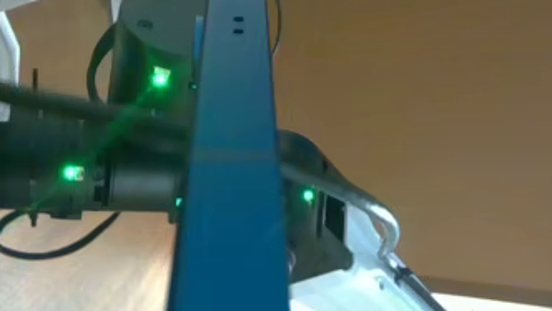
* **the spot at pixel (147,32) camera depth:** 22.9 cm
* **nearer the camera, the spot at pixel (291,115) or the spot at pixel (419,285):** The spot at pixel (419,285)
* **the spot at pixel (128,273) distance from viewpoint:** 68.9 cm
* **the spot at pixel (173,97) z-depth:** 24.0 cm
